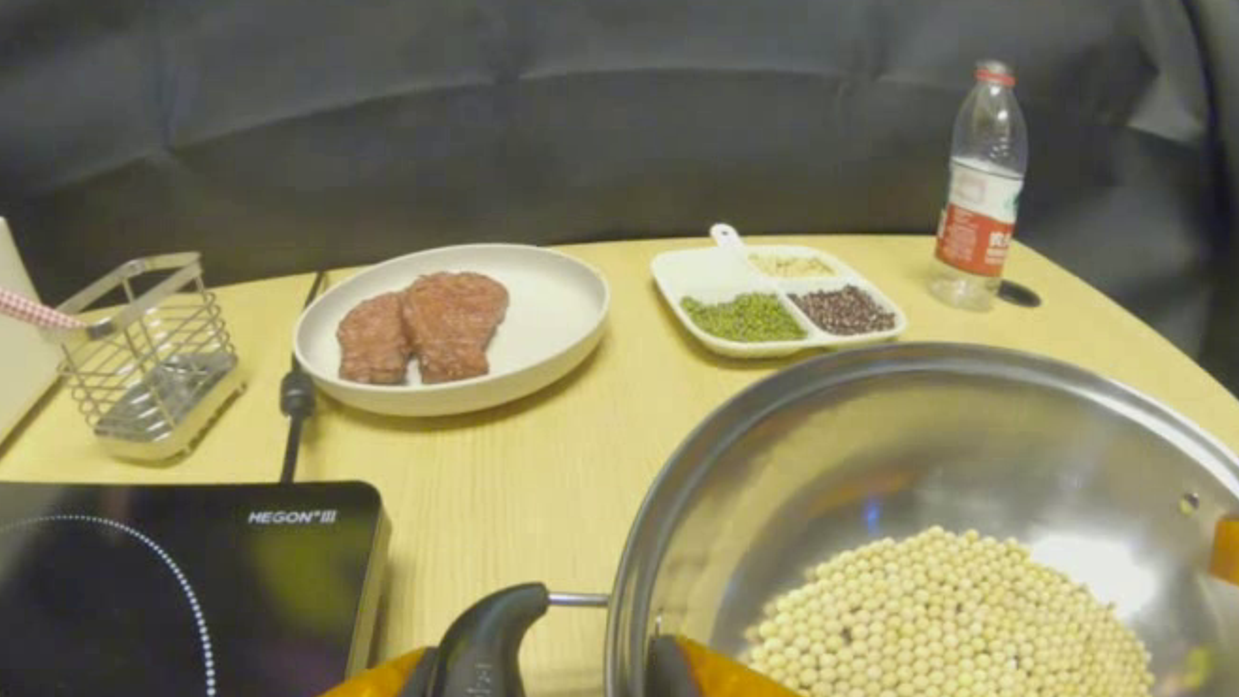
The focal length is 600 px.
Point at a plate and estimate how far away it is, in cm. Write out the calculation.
Location: (548, 332)
Edge pixels: (294, 353), (607, 308)
Size in the image = √((607 − 294)² + (353 − 308)²) = 316 px
Actual size ≈ 21.7 cm
Distance from the camera = focal length × actual size / size in the image = 600 × 21.7 / 316 = 41.2 cm
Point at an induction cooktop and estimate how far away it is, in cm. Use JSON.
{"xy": [106, 624], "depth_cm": 14.8}
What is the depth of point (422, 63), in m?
0.439
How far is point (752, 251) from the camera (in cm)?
46.8
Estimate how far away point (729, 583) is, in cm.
18.8
